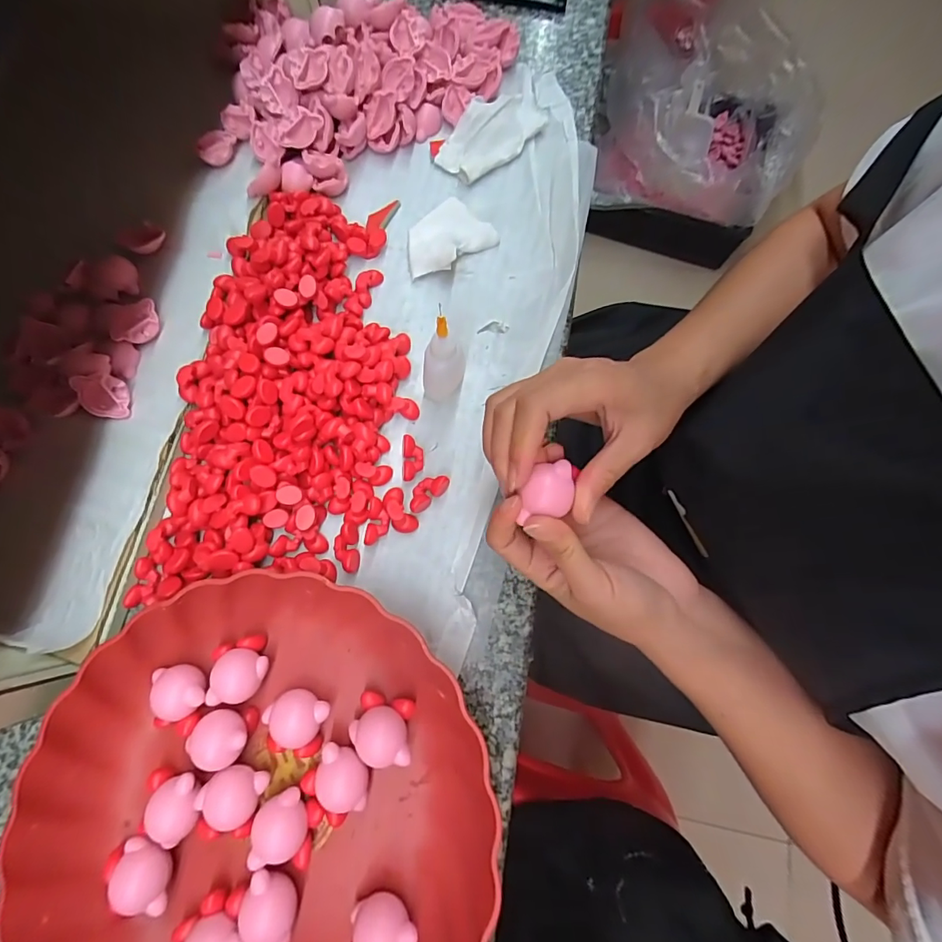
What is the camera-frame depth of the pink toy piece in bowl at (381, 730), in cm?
26.2
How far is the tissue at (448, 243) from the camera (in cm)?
35.1
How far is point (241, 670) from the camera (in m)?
0.263
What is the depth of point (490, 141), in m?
0.360
